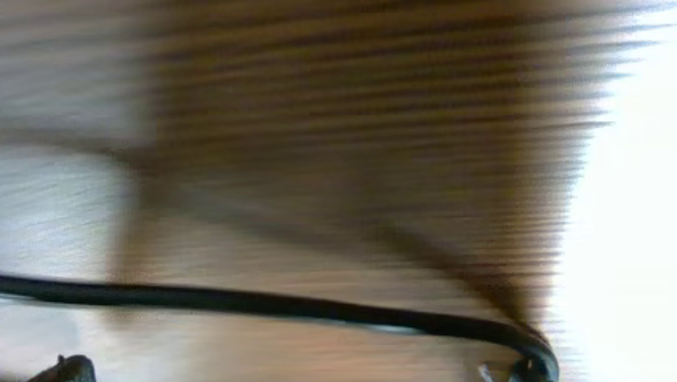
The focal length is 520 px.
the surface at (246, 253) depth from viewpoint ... 7.4 cm
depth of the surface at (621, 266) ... 7.4 cm
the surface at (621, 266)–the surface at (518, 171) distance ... 2.4 cm
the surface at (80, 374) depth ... 8.4 cm
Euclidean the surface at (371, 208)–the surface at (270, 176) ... 1.4 cm
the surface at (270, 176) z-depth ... 6.5 cm
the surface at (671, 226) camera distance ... 6.9 cm
